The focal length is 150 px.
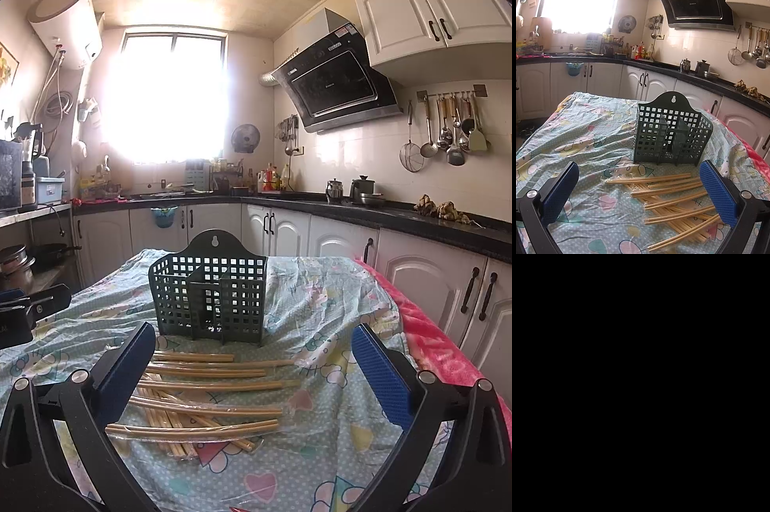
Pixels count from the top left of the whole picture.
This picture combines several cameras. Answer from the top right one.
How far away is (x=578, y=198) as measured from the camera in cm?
21.8

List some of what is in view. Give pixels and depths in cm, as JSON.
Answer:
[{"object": "patterned cloth", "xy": [579, 139], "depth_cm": 37.8}, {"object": "upright green basket", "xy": [670, 134], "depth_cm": 33.4}]

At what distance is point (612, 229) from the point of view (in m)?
0.181

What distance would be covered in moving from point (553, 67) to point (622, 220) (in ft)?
4.809

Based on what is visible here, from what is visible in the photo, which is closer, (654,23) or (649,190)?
(649,190)

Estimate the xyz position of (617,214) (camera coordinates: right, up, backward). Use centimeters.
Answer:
(-4.0, -14.2, -20.8)

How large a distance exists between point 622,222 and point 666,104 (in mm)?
277

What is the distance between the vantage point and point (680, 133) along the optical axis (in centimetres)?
31.8

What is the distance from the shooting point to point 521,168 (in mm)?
225

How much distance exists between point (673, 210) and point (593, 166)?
18.1 centimetres

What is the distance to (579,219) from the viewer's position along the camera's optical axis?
18.4cm

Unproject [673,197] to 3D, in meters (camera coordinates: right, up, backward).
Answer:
(0.060, -0.138, -0.262)

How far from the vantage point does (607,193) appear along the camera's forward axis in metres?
0.246

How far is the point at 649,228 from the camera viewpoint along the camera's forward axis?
7.57 inches

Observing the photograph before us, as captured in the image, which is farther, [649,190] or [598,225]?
[649,190]

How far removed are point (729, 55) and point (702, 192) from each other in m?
1.339

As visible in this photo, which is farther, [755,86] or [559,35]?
[559,35]

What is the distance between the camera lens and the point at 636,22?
187.7 centimetres
